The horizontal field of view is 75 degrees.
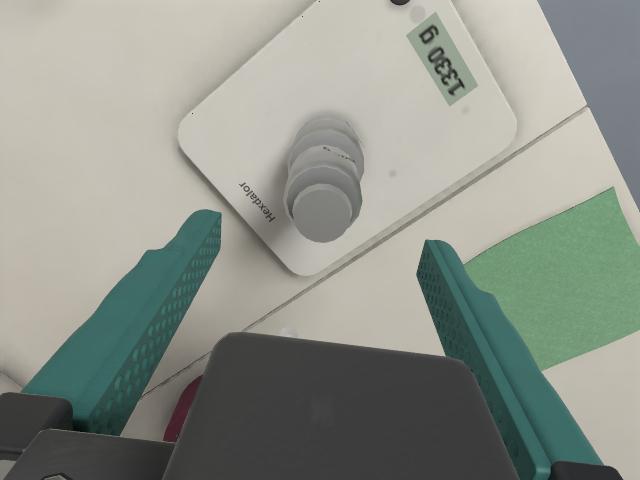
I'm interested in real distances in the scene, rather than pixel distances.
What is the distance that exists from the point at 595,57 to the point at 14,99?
4.330 feet

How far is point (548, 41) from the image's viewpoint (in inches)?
12.10

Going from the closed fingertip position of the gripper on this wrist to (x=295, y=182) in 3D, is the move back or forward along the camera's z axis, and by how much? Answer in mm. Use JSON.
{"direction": "forward", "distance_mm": 41}

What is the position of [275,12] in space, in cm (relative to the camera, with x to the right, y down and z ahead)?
(-3.2, -16.5, 30.3)

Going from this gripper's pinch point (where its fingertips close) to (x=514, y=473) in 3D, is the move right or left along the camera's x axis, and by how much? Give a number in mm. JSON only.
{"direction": "right", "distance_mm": 17}

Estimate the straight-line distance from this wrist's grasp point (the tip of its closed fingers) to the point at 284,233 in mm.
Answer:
192

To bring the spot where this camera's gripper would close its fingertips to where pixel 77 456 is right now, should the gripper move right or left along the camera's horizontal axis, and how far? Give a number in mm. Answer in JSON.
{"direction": "left", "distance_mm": 33}

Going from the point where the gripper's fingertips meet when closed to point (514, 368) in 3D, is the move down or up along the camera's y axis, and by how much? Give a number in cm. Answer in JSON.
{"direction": "down", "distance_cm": 2.9}

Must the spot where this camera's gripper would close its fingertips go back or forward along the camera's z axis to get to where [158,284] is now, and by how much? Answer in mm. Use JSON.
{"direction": "back", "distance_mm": 57}

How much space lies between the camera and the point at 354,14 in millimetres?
287

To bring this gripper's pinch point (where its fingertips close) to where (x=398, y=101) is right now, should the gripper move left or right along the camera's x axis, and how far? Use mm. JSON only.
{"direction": "right", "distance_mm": 58}

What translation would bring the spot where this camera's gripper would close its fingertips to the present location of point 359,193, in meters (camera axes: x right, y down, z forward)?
(0.019, -0.025, 0.044)

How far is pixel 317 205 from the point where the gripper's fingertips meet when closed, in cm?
3.0

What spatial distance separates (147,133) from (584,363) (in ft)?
1.558

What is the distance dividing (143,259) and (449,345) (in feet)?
0.308

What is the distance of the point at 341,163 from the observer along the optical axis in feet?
0.701

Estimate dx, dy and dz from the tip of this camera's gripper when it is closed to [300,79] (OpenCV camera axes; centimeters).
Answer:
(-1.5, -11.9, 13.7)

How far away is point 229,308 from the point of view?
1.354ft

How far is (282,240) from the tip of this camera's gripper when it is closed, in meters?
0.194

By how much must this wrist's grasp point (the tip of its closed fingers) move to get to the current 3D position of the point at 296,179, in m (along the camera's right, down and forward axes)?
(-0.012, -0.032, 0.041)
